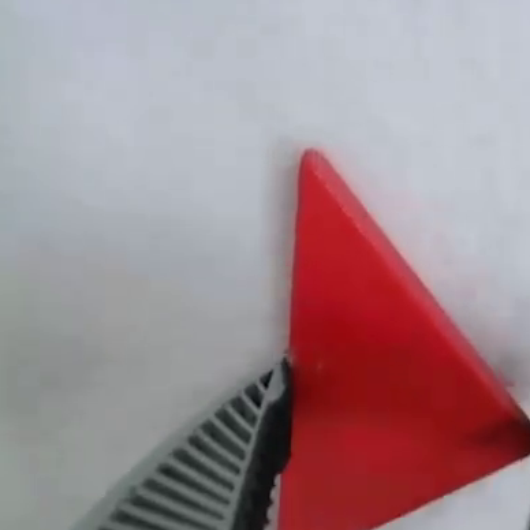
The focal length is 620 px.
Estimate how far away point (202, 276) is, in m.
0.115
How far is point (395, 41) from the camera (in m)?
0.101
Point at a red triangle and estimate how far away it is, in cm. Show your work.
Position in the image: (405, 417)
Edge pixels: (292, 359), (491, 371)
Size in the image = √((491 − 292)² + (371 − 359)²) = 199 px
Actual size ≈ 3.8 cm
Distance = focal length × actual size ÷ size in the image = 620 × 3.8 ÷ 199 = 11.8 cm
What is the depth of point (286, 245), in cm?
11.4
